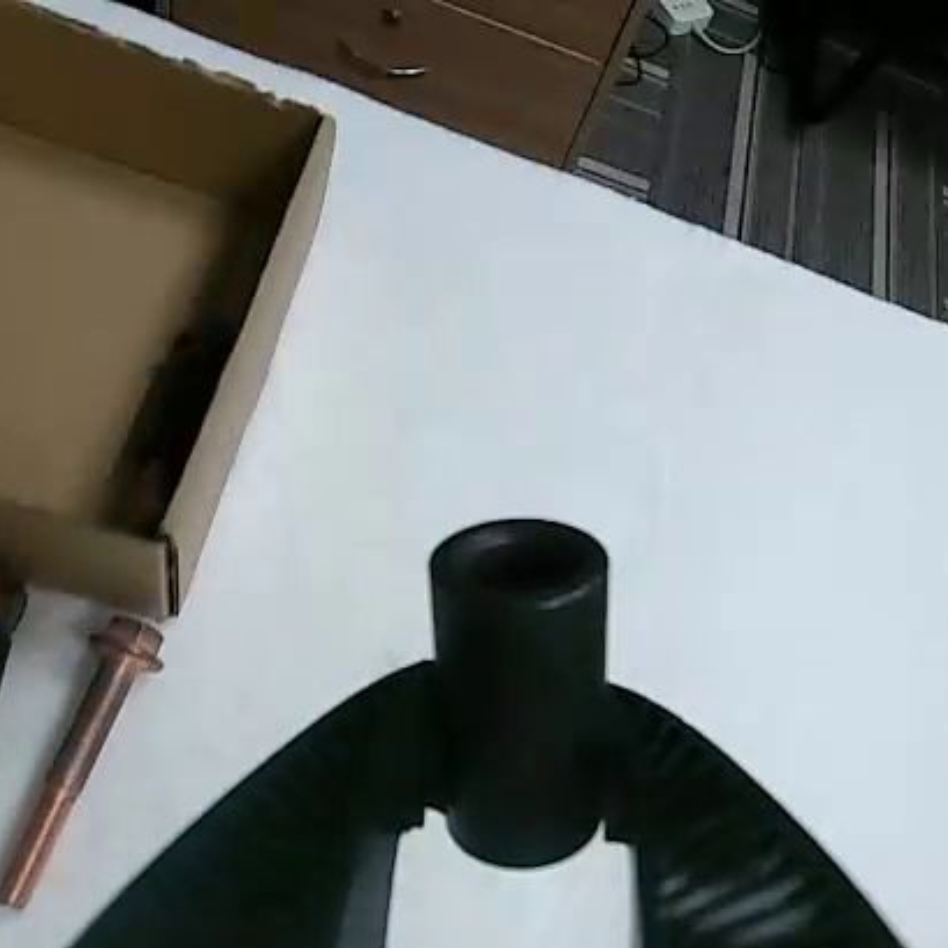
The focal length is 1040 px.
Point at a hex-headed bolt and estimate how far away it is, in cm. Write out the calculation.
Location: (130, 643)
Opposite edges: (36, 887), (137, 623)
Size in pixels = √((137 - 36)² + (887 - 623)²) = 283 px
Actual size ≈ 6.9 cm
Distance = focal length × actual size / size in pixels = 1040 × 6.9 / 283 = 25.4 cm
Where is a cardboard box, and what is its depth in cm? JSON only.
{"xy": [54, 221], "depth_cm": 33.6}
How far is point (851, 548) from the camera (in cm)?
37.9
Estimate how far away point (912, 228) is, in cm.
160.6
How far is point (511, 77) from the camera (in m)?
1.24
